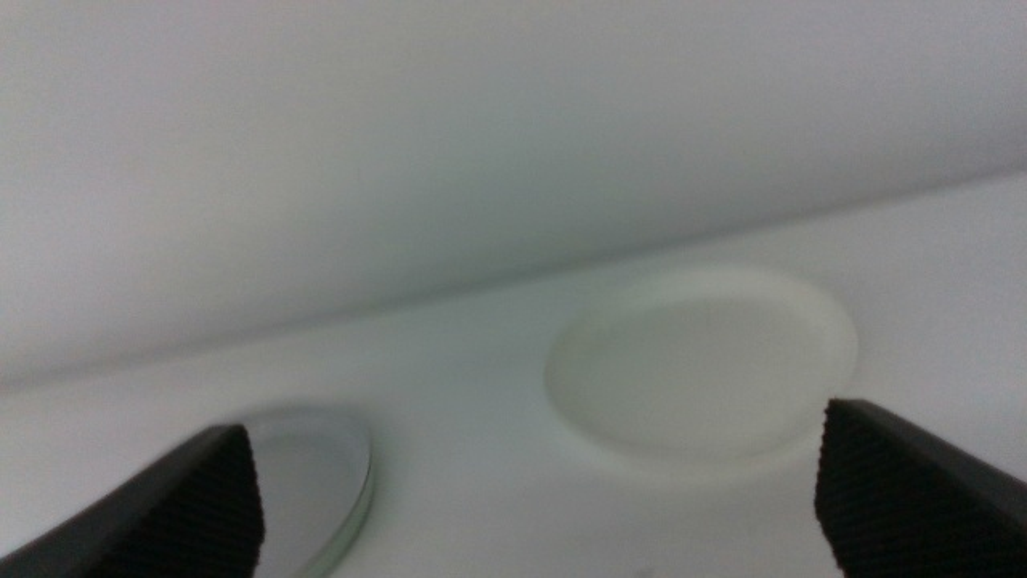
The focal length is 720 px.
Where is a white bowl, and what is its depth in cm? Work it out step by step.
Location: (703, 373)
Edge pixels: (546, 365), (856, 365)
Size in pixels = 856 - 546 = 310 px
Real size ~ 19.0 cm
Depth = focal length * real size / size in pixels = 720 * 19.0 / 310 = 44.1 cm
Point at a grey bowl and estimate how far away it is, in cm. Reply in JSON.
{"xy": [308, 471], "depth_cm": 45.3}
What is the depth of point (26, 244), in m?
0.68
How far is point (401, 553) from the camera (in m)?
0.39
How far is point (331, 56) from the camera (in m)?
0.59
